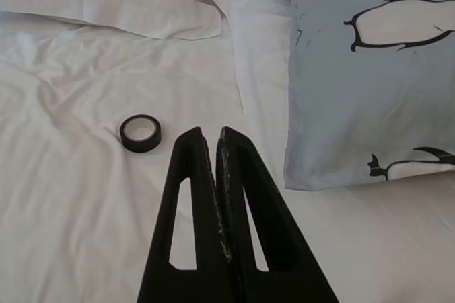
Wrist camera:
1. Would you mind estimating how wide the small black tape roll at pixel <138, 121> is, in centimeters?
Around 5.4 cm, I'd say.
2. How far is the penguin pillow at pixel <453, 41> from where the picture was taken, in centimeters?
I'd say 36.8 cm.
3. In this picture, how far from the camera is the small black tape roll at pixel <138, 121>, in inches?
The depth is 23.4 in.
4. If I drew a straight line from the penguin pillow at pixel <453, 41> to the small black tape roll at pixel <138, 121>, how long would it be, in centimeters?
It's about 37.3 cm.
